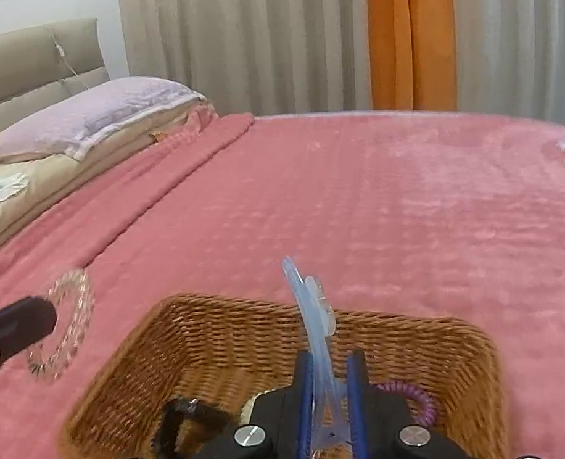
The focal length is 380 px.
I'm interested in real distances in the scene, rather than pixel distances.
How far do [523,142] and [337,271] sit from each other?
743 mm

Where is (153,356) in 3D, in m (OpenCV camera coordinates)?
(-0.114, 0.106, 0.303)

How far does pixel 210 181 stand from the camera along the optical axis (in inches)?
31.31

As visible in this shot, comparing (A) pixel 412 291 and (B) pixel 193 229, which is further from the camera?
(B) pixel 193 229

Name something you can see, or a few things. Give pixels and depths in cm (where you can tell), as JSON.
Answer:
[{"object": "black clip", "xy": [179, 419], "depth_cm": 23.7}, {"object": "see-through blue hair clip", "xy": [310, 314]}, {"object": "purple curly hair tie", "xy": [421, 403]}, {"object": "woven basket", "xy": [210, 339], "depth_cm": 32.9}]

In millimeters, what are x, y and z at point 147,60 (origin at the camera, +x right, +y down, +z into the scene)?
(-815, -1005, 2002)

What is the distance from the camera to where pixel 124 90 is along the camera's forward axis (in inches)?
42.60

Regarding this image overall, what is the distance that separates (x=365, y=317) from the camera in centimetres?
27.8

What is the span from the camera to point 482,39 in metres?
1.494

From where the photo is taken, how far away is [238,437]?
77 millimetres

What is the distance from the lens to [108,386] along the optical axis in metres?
0.255

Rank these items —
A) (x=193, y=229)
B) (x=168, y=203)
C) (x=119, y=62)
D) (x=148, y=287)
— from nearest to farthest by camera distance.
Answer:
(x=148, y=287) → (x=193, y=229) → (x=168, y=203) → (x=119, y=62)

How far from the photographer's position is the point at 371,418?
0.277 ft

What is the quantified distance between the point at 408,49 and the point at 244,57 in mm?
822

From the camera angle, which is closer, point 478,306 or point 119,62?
point 478,306

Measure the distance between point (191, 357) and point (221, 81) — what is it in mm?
1881

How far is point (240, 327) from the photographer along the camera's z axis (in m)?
0.316

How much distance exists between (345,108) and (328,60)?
263 millimetres
